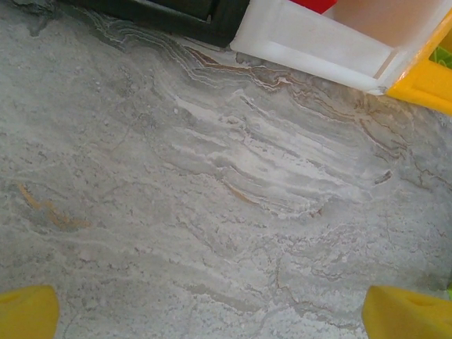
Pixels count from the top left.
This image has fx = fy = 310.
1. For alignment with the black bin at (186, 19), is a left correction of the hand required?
Yes
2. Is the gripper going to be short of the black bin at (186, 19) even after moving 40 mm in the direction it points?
Yes
